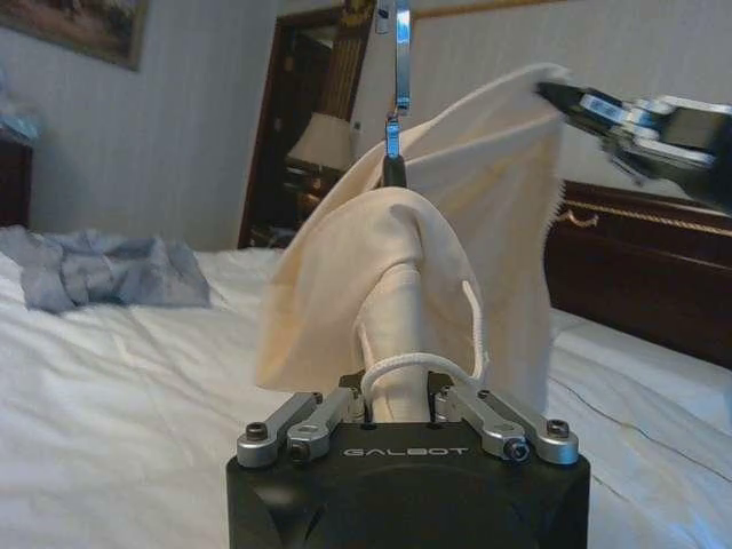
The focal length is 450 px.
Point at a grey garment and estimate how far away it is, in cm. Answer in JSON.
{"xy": [104, 269], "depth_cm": 99.4}
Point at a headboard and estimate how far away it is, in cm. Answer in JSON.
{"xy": [641, 276], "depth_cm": 169.3}
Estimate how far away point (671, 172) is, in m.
0.305
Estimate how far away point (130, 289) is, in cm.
103.9
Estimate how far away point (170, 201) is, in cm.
347.6
